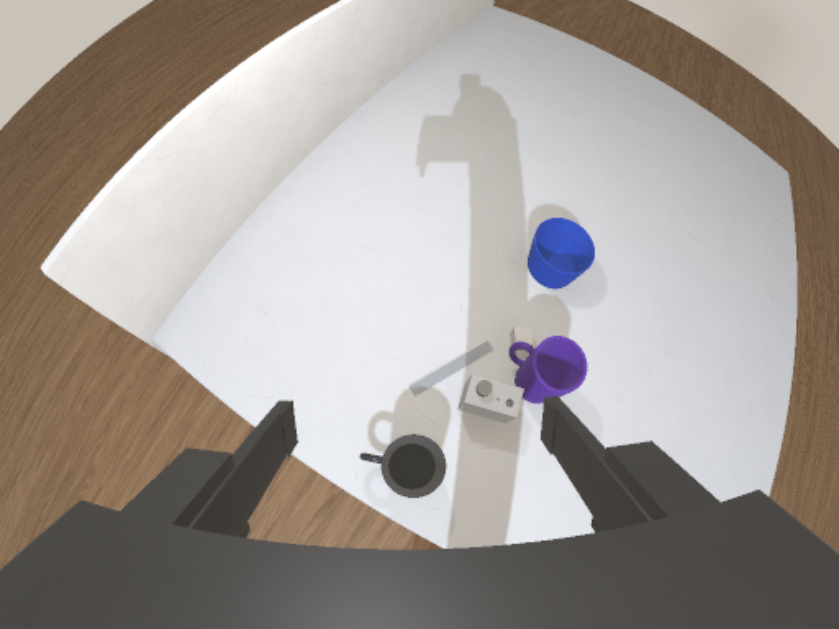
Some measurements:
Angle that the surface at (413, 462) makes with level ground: 0°
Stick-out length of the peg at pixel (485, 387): 12 mm
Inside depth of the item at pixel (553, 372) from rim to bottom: 101 mm
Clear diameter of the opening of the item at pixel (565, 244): 104 mm
